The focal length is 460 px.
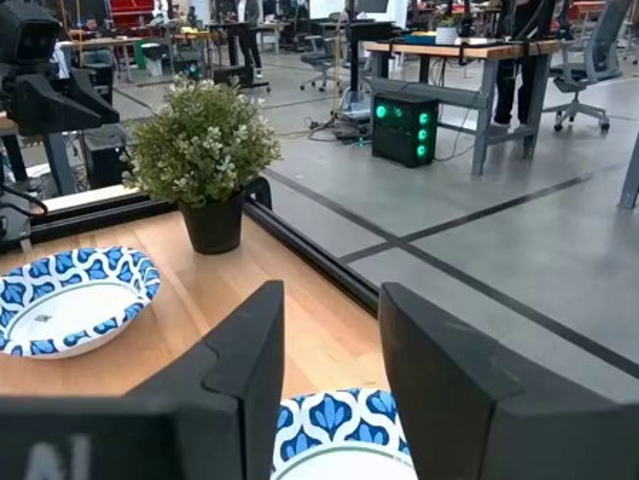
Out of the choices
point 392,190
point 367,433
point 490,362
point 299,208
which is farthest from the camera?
point 392,190

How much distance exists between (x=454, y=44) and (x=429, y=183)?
3.122 feet

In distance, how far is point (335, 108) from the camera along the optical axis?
491.1cm

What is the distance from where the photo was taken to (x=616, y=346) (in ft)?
5.85

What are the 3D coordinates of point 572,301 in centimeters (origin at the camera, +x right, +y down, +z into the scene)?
(107.9, 26.1, 205.1)

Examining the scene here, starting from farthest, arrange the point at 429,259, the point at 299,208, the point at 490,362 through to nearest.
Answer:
the point at 299,208 > the point at 429,259 > the point at 490,362

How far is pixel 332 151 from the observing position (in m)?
4.30

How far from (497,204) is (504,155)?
3.842 ft

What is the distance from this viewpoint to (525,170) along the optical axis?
12.034 feet

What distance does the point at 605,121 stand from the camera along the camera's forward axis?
4.65 meters

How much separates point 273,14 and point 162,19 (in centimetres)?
131.0

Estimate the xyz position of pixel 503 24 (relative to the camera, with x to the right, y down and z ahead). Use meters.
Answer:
(1.343, -1.583, 3.456)

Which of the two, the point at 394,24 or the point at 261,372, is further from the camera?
the point at 394,24

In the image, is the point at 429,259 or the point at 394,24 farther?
the point at 394,24

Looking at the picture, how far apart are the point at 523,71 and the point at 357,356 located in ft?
13.47

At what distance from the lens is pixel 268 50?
586.0cm

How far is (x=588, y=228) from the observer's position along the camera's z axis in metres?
2.71

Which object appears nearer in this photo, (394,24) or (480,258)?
(480,258)

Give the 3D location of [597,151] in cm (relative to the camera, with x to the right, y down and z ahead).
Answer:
(234.8, -75.2, 406.7)

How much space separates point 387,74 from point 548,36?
47.66 inches

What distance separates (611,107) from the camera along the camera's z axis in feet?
16.35

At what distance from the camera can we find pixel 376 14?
358.2 centimetres

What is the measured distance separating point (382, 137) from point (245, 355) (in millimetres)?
4053
